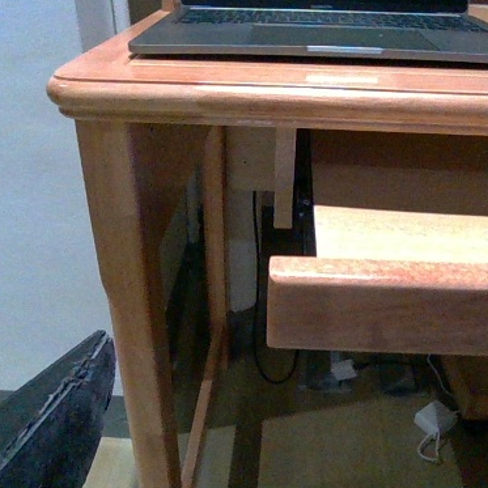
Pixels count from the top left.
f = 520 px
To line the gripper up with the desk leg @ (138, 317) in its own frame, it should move 118 mm left and 190 mm down.
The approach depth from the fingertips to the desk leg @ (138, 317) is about 257 mm.
